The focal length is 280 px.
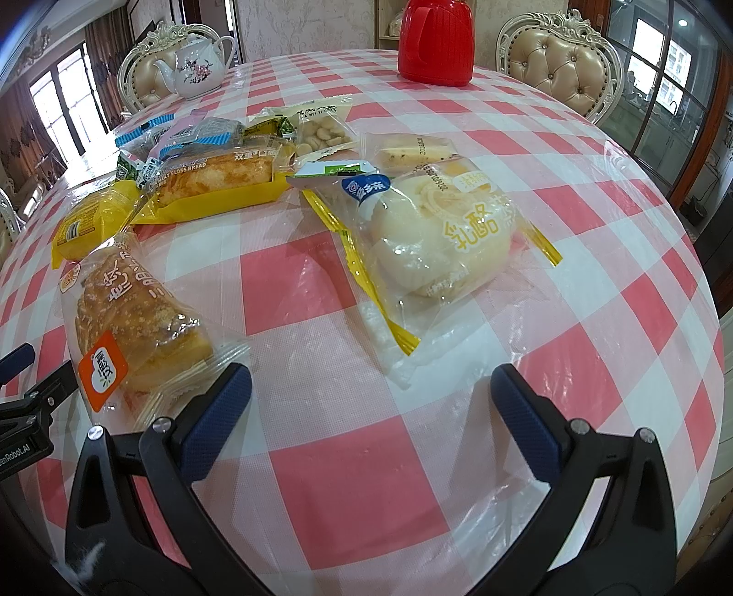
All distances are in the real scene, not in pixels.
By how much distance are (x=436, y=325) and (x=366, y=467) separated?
0.07 meters

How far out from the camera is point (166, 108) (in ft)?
1.43

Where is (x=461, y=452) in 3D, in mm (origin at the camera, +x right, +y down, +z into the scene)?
(38, 67, 97)

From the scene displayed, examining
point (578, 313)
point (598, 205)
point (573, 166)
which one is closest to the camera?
point (578, 313)

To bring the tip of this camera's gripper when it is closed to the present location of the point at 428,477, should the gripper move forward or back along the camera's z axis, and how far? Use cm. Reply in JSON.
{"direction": "back", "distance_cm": 3.7}

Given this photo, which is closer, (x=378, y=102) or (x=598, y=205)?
(x=598, y=205)

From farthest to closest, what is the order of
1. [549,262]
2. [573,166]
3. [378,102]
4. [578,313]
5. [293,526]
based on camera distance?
1. [378,102]
2. [573,166]
3. [549,262]
4. [578,313]
5. [293,526]

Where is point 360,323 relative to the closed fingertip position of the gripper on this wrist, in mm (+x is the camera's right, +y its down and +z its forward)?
(-5, -20, 3)

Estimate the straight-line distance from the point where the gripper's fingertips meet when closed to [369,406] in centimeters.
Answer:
2.3

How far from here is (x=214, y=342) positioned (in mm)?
125

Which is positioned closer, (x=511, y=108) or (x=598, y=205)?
(x=598, y=205)

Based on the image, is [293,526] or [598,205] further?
[598,205]

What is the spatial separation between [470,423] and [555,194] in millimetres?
208

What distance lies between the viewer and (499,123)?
11.08 inches

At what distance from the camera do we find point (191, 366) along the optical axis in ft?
0.33

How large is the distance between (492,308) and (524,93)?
1.842 ft

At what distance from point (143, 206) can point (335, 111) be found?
0.18 m

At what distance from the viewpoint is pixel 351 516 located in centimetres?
8.3

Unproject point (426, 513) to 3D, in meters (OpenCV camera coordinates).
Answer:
(0.022, 0.088, 0.083)

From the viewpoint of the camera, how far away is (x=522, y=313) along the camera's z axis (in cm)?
13.3

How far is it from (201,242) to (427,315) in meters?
0.15

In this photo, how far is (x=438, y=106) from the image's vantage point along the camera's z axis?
0.998ft

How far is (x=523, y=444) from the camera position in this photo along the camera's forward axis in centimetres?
7.6

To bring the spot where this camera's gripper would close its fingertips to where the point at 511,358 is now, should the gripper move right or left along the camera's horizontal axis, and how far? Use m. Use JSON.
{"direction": "right", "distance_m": 0.066}

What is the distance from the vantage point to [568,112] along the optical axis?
1.259ft

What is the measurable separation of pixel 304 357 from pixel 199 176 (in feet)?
0.47

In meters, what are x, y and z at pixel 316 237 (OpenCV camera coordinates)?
(-0.032, -0.031, 0.165)
